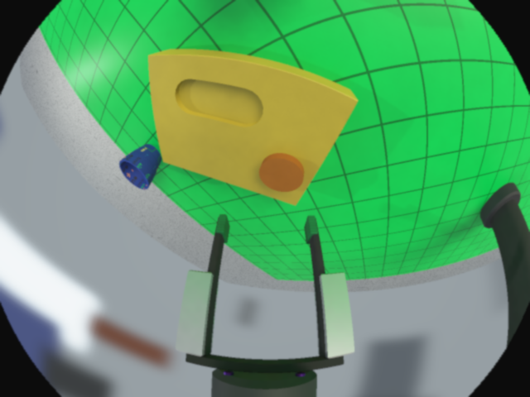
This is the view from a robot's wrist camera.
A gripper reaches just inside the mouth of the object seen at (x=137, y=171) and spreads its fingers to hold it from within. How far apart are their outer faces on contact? 4.6 cm
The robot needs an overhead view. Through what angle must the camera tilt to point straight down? 52 degrees
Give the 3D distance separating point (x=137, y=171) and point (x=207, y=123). 15.3 cm
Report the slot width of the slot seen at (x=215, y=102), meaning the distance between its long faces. 2.9 cm
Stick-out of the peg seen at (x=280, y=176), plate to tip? 0.7 cm
